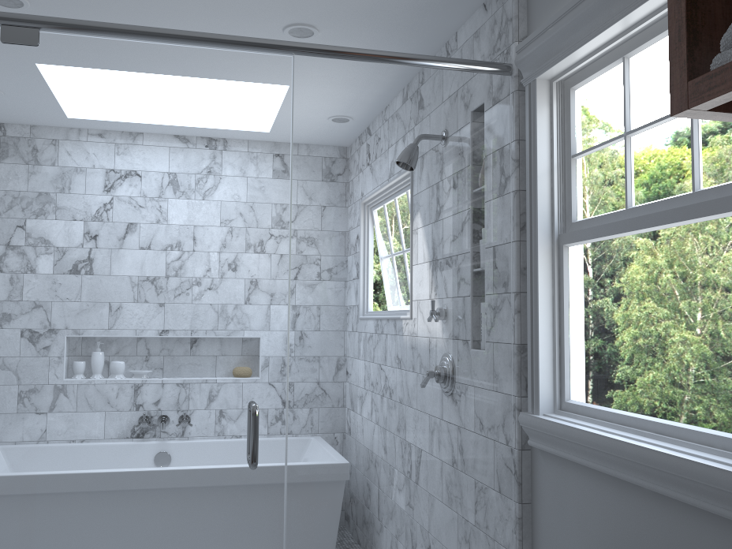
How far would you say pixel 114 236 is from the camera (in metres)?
6.34

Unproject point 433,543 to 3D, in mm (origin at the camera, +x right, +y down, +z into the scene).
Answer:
(453, 1808, 4736)

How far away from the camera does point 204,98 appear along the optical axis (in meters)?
7.06

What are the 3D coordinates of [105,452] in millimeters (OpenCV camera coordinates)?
(-2027, 1383, 5419)

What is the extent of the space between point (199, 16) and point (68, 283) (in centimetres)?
406

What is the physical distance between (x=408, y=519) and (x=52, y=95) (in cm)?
480

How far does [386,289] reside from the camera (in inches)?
260

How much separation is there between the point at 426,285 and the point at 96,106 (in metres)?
3.67

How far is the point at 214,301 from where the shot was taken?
6.29 metres

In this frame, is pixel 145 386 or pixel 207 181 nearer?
pixel 145 386

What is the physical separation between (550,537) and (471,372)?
3.09 metres

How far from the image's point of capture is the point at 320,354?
641 cm

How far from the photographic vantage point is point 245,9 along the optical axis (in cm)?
257

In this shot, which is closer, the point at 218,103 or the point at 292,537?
the point at 292,537

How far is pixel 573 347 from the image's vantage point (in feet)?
15.5

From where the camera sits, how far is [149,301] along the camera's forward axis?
20.1ft

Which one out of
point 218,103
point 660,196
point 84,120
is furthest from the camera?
point 660,196

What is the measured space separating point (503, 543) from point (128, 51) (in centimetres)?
498

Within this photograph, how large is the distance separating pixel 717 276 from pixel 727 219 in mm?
1037

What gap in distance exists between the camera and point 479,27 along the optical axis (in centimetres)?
254

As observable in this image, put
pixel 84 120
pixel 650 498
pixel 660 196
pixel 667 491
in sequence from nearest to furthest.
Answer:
pixel 667 491 < pixel 650 498 < pixel 84 120 < pixel 660 196

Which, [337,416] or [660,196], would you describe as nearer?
[337,416]

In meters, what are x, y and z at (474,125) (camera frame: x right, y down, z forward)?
(0.97, -1.34, 6.27)
